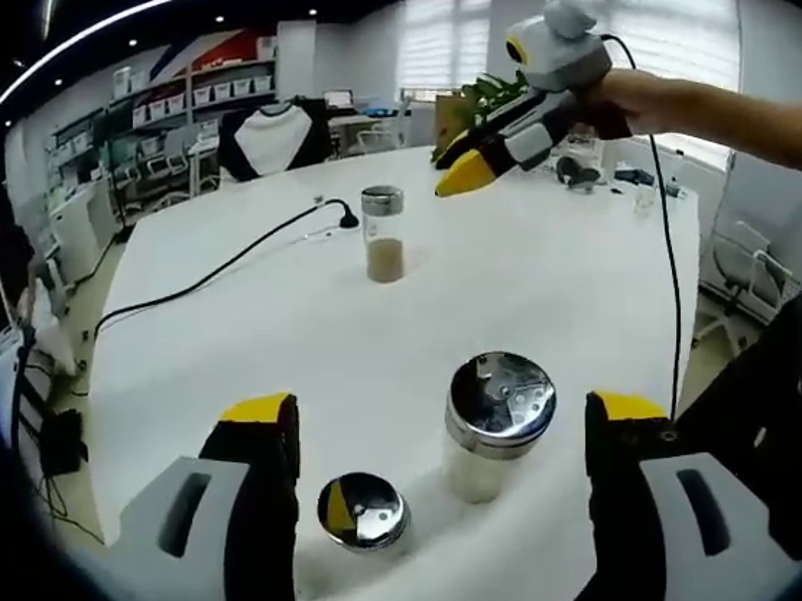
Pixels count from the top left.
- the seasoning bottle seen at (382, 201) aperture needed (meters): 0.05
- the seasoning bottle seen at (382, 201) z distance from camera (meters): 0.36
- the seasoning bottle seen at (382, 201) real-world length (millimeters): 129
